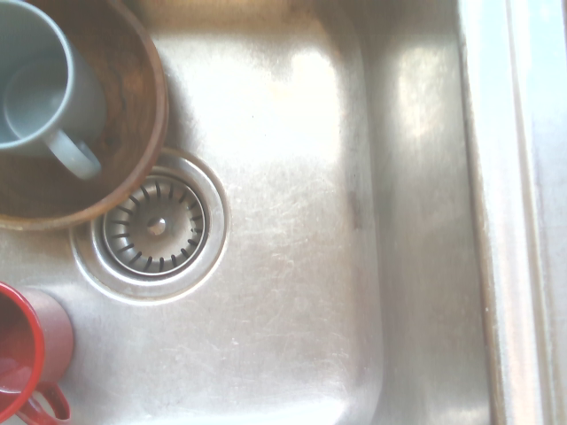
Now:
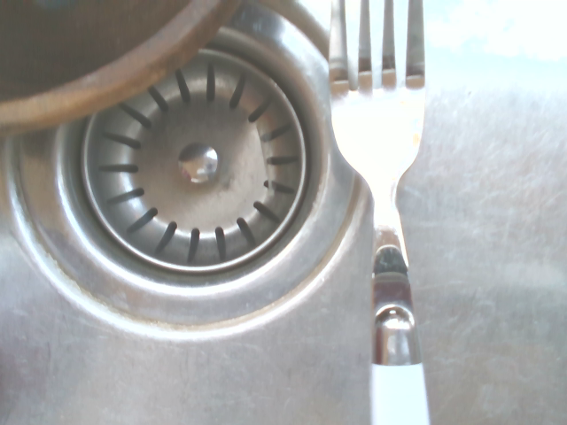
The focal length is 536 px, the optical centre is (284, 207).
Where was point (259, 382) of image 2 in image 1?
[196, 316]
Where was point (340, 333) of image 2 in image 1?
[229, 287]
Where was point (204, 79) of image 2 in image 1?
[154, 187]
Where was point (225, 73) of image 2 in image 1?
[163, 183]
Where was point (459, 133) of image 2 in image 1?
[263, 191]
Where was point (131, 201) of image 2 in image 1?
[129, 250]
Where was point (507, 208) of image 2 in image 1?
[290, 219]
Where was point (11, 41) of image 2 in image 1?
[70, 187]
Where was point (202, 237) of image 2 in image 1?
[165, 260]
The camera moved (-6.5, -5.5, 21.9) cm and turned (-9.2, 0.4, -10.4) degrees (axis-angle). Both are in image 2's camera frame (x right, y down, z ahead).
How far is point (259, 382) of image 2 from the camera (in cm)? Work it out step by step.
In image 1: (196, 316)
Lens distortion: small
Corrected for the turn = (196, 316) rotated by (9.2, -0.4, 10.4) degrees = (183, 211)
Parallax in y = 211 - 382 = -171 px
Pixels from centre = 211 - 207 = 4 px
Depth = (focal length · move down - pixels from centre · move ahead) / parallax = (536 · (-5.5) - 4 · 21.9) / (-171) = (-2948 - 87.6) / (-171) = -3035.6 / (-171) = 17.8 cm
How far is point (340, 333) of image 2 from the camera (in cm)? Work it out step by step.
In image 1: (229, 287)
Lens distortion: small
Corrected for the turn = (229, 287) rotated by (9.2, -0.4, 10.4) degrees = (220, 189)
Parallax in y = 189 - 333 = -144 px
Pixels from centre = 189 - 207 = -18 px
Depth = (focal length · move down - pixels from centre · move ahead) / parallax = (536 · (-5.5) - (-18) · 21.9) / (-144) = (-2948 - (-394.2)) / (-144) = -2553.8 / (-144) = 17.7 cm
